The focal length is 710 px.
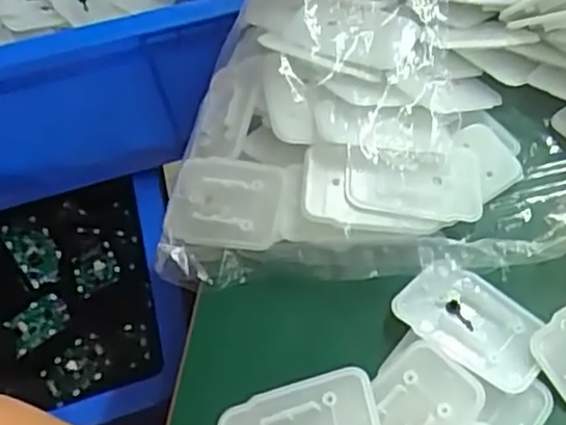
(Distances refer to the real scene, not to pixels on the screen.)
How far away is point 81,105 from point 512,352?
32.5 centimetres

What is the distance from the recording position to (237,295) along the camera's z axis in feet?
1.178

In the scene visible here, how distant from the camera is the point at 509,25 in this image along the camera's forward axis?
14.60 inches

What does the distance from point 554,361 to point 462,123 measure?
127 mm

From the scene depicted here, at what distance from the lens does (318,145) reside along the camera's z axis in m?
0.348

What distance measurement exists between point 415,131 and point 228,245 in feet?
0.351

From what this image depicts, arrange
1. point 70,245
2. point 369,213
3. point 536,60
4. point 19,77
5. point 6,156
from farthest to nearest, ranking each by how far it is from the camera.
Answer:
point 70,245
point 6,156
point 19,77
point 536,60
point 369,213

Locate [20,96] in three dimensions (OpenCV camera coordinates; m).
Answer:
(-0.162, -0.074, 0.468)

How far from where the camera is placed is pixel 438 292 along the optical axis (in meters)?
0.327

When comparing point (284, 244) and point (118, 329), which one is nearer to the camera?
point (284, 244)

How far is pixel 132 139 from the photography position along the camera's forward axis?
527 millimetres

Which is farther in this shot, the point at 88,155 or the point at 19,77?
the point at 88,155

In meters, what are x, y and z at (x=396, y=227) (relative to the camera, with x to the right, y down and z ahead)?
(0.055, 0.007, 0.339)

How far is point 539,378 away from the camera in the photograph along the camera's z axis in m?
0.297

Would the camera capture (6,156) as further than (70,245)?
No

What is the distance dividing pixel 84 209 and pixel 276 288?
0.291 m

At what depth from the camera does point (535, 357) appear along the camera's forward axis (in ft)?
0.978

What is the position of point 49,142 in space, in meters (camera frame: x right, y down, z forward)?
(-0.157, -0.048, 0.508)

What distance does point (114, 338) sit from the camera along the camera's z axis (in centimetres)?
54.2

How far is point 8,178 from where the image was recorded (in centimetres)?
51.9

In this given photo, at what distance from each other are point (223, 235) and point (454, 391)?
135 millimetres

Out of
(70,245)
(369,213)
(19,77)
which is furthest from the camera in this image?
(70,245)
